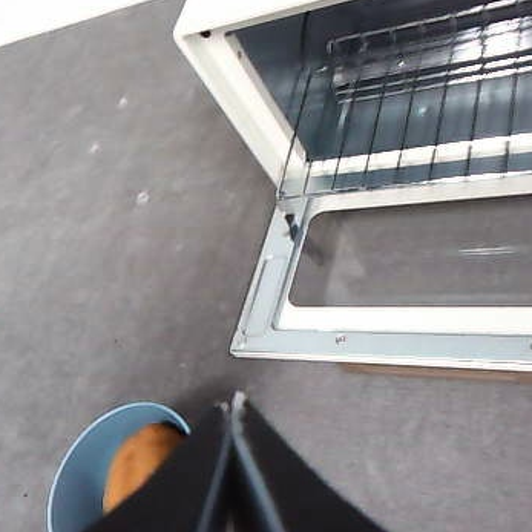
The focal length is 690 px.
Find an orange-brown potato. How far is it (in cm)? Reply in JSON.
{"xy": [152, 445], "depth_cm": 47.2}
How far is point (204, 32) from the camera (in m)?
0.44
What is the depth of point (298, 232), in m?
0.57
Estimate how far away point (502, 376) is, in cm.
43.2
